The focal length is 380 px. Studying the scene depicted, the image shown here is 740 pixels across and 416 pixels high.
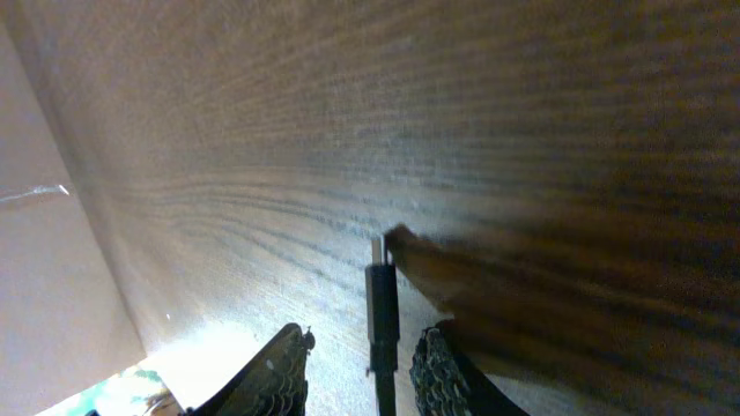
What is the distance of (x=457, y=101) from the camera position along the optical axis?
71 millimetres

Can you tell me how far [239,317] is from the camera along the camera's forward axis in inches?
8.36

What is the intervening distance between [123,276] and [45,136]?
0.31 m

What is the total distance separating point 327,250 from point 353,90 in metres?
0.05

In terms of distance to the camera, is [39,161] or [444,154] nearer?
[444,154]

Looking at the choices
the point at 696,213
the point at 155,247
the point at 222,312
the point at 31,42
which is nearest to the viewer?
the point at 696,213

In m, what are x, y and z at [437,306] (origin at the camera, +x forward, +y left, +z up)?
(0.092, -0.017, -0.025)

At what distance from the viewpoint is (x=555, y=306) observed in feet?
0.23

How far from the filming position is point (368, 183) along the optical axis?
0.10m

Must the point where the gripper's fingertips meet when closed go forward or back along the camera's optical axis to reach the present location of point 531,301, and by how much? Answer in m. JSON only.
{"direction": "back", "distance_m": 0.022}

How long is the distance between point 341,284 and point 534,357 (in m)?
0.06

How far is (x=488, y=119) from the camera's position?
0.07 m

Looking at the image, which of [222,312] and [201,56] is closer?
[201,56]

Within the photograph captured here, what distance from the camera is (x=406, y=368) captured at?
0.11 meters

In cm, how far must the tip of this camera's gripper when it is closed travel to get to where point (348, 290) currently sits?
2.6

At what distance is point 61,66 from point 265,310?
37.7cm

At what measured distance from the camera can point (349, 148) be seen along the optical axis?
0.10 m

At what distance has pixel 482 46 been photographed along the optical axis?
0.209ft

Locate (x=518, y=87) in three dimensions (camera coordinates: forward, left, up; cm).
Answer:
(6.2, -2.5, 2.0)

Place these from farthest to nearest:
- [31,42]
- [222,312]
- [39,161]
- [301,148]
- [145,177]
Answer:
[39,161] > [31,42] > [145,177] > [222,312] > [301,148]

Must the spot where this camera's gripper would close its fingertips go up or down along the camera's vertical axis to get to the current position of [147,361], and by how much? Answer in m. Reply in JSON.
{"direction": "down", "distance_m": 0.291}

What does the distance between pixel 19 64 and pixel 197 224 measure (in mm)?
708

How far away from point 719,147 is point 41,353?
3.172 ft

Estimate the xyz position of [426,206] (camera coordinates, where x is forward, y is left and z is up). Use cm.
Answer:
(8.5, -1.3, 0.0)

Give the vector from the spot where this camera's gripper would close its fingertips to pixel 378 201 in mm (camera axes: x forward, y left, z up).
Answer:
(1, -3, 36)

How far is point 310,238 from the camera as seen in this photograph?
0.413 ft

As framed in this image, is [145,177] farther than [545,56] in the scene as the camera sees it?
Yes
